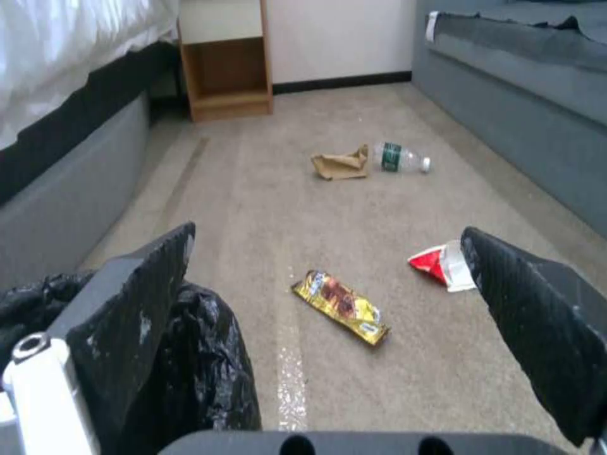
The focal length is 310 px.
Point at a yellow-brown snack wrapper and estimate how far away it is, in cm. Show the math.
Pixel: (332, 297)
Edge pixels: (304, 279), (386, 333)
Size in the image = sqrt((386 - 304)^2 + (333 - 279)^2) = 98 px
Real size ≈ 19.0 cm
Depth = focal length * real size / size in the image = 310 * 19.0 / 98 = 60.1 cm
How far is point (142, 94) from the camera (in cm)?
119.9
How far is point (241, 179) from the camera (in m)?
1.025
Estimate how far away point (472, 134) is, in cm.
116.5
